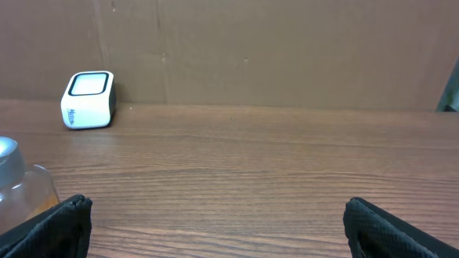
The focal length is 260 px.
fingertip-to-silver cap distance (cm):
16.2
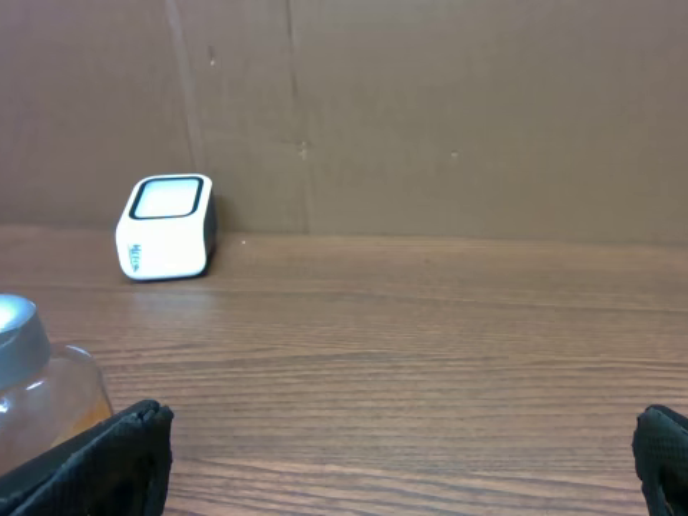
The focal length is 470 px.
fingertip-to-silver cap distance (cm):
16.2
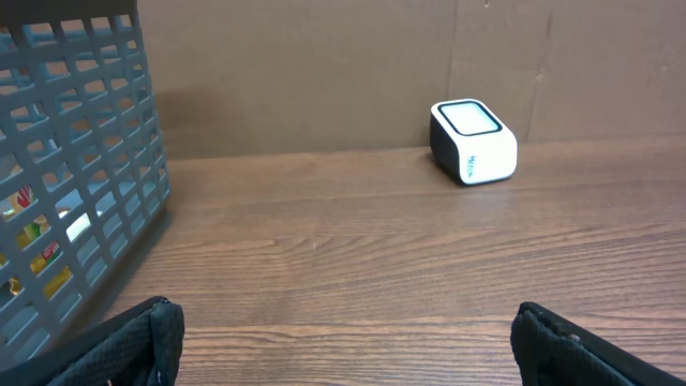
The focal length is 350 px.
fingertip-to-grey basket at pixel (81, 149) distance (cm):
27.7
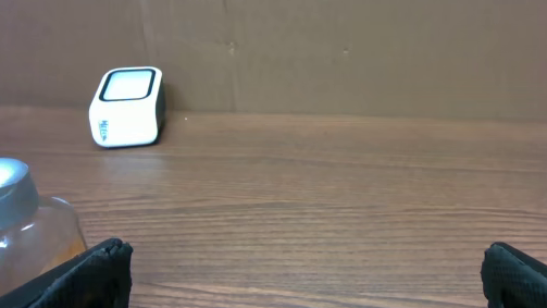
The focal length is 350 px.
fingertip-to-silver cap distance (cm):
16.2
